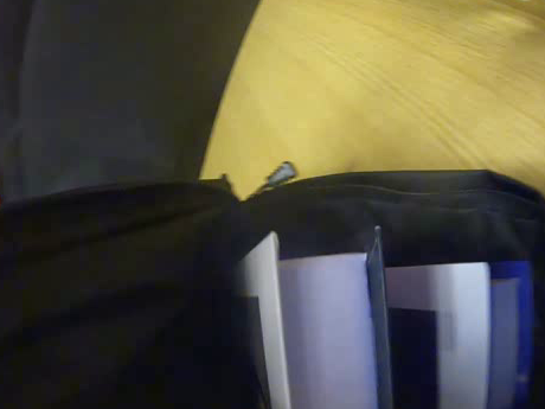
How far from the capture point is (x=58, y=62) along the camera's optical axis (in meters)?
0.423

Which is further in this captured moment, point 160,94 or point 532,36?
point 160,94

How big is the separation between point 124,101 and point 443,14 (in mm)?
462

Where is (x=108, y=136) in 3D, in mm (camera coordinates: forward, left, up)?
(551, 256, 129)

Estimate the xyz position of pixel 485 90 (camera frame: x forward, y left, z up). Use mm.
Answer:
(164, -104, 71)

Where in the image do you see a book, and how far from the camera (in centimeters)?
(325, 402), 7.9 centimeters

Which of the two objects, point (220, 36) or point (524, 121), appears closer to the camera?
point (524, 121)

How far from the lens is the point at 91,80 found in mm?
469

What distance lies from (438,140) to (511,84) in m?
0.057

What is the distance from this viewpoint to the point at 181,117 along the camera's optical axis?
1.934ft

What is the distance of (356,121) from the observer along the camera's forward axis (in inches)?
10.49

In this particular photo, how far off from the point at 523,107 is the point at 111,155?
0.573m

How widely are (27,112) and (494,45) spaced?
549 millimetres

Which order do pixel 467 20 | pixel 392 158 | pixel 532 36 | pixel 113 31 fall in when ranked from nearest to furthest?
pixel 532 36
pixel 467 20
pixel 392 158
pixel 113 31

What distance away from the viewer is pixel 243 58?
0.518m

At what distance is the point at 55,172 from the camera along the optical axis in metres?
0.543

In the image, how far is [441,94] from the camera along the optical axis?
0.192m

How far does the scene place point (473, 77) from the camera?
0.171 metres

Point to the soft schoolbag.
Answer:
[46,332]
